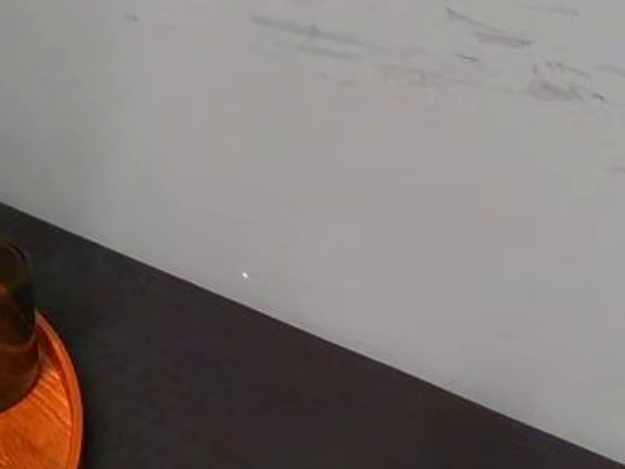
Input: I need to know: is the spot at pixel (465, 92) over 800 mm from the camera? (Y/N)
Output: N
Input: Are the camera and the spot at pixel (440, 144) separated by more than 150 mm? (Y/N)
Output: Y
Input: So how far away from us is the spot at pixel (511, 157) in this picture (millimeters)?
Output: 350 mm
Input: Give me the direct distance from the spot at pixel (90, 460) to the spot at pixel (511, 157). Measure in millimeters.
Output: 242 mm
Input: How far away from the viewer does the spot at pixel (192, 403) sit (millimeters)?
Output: 366 mm
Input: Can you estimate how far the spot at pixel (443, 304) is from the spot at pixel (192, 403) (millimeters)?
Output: 145 mm
